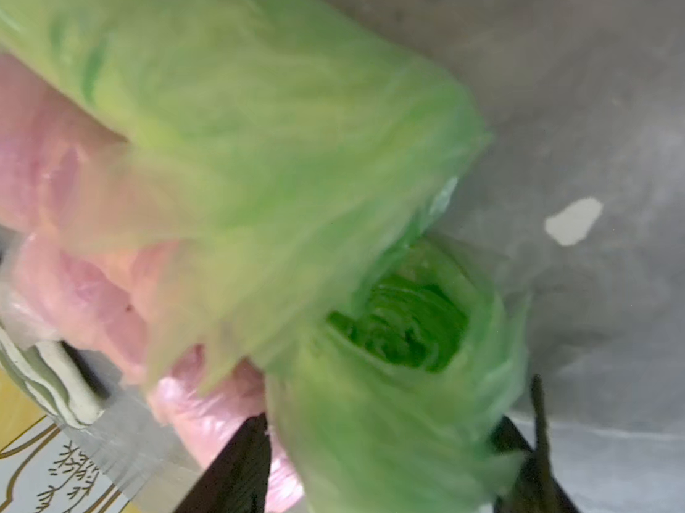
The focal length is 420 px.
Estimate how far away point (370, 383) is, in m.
0.070
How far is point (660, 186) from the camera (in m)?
0.066
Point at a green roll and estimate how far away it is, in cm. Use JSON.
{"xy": [403, 406], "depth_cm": 7.1}
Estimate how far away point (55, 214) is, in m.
0.088
